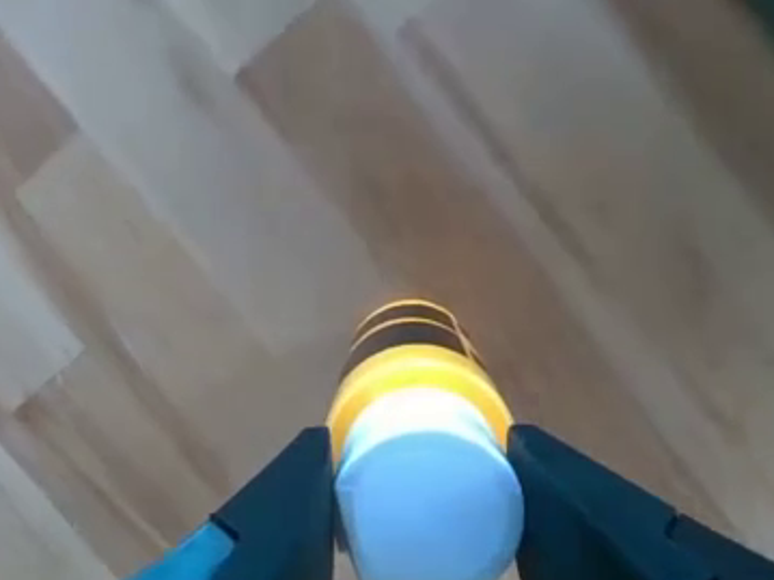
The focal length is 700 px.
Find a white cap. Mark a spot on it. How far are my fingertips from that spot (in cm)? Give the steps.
Where the fingertips would meet: pixel (431, 450), depth ≈ 10.9 cm
White cap: pixel (427, 490), depth ≈ 9.1 cm
Forward = object depth - fingertip depth = 9.1 - 10.9 = -1.8 cm
Right of the fingertips ≈ -0.2 cm
Down from the fingertips ≈ 0.2 cm
Distance = sqrt(forward^2 + right^2 + down^2) = sqrt((-1.8)^2 + (-0.2)^2 + 0.2^2) = 1.8 cm
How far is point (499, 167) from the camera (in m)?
0.20
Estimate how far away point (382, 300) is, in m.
0.21
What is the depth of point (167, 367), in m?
0.21
